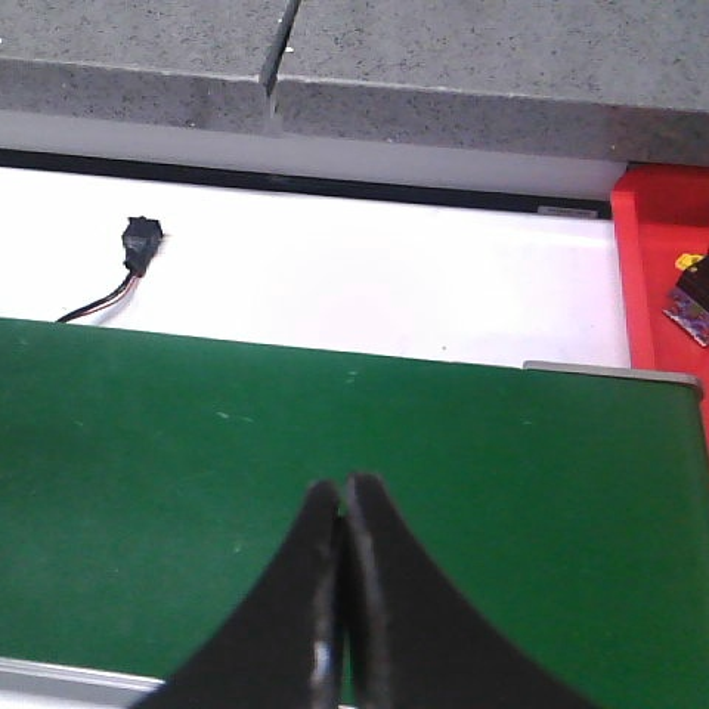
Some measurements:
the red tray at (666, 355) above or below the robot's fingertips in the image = Above
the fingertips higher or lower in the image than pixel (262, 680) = Higher
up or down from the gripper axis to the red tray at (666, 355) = Down
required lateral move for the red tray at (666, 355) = Right
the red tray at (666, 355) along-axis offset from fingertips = 28.3 cm
